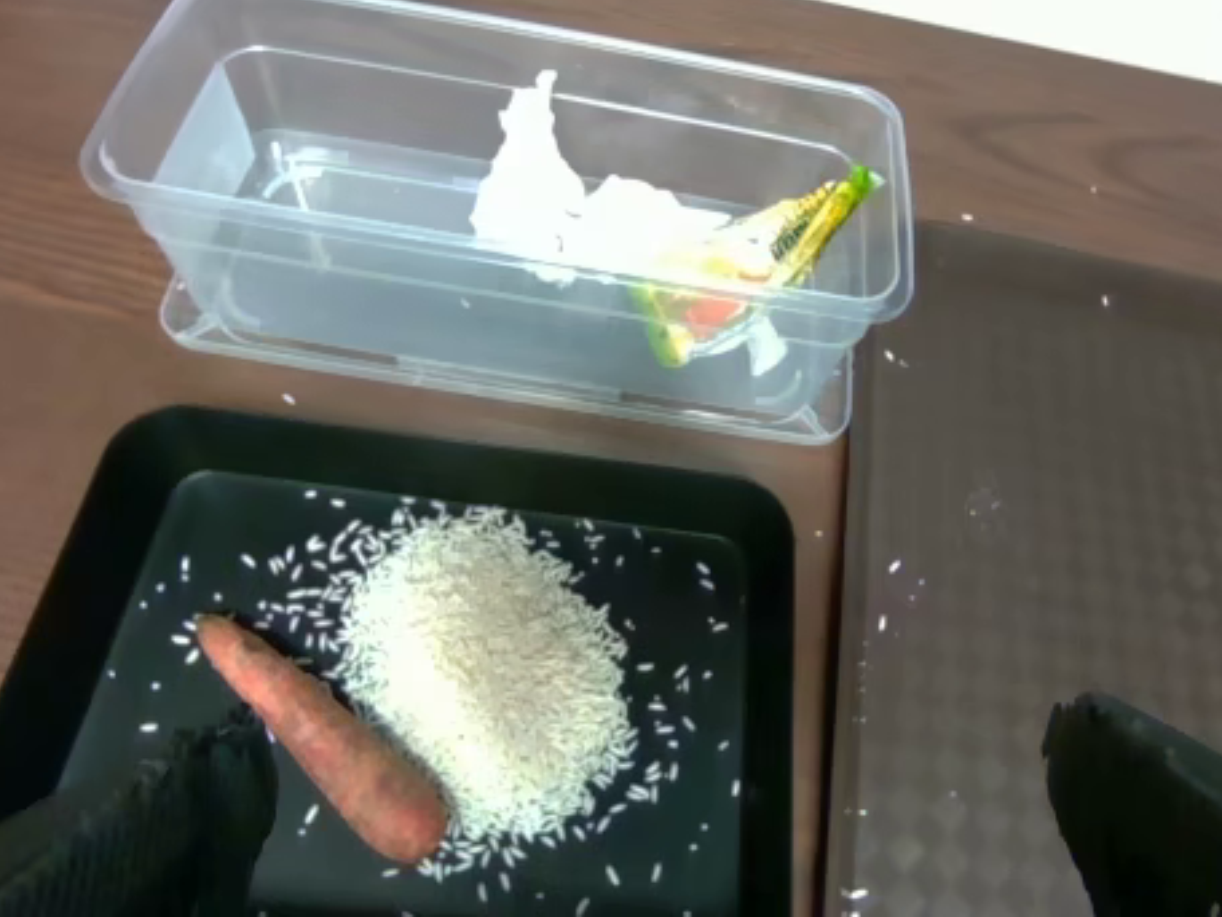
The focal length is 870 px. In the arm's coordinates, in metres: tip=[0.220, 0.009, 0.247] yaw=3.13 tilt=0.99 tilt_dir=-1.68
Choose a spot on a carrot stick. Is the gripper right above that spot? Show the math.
Carrot stick: at (371, 784)
Spot straight below the gripper: (548, 877)
Error right in the picture: about -0.064 m
Error up in the picture: about 0.026 m
Picture right, in the arm's axes = (cos(yaw), sin(yaw)) = (cos(3.13), sin(3.13)) = (-1.000, 0.012)
Picture up, in the arm's axes = (-sin(yaw), cos(yaw)) = (-0.012, -1.000)
Move = error right * picture right + error up * picture up = -0.064 * (-1.000, 0.012) + 0.026 * (-0.012, -1.000) = (0.064, -0.027) m
New position = tip + move = (0.220, 0.009) + (0.064, -0.027) = (0.284, -0.018) m
Length of the move = sqrt(0.064^2 + (-0.027)^2) = 0.069 m
Lined up (within 0.02 m)? 0.069 >= 0.02, so no
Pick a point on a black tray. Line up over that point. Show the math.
Black tray: at (210, 475)
Spot straight below the gripper: (548, 877)
Error right in the picture: about -0.155 m
Error up in the picture: about 0.151 m
Picture right, in the arm's axes = (cos(yaw), sin(yaw)) = (cos(3.13), sin(3.13)) = (-1.000, 0.012)
Picture up, in the arm's axes = (-sin(yaw), cos(yaw)) = (-0.012, -1.000)
Move = error right * picture right + error up * picture up = -0.155 * (-1.000, 0.012) + 0.151 * (-0.012, -1.000) = (0.153, -0.153) m
New position = tip + move = (0.220, 0.009) + (0.153, -0.153) = (0.373, -0.144) m
Length of the move = sqrt(0.153^2 + (-0.153)^2) = 0.216 m
Lined up before moving (within 0.02 m)? 0.216 >= 0.02, so no
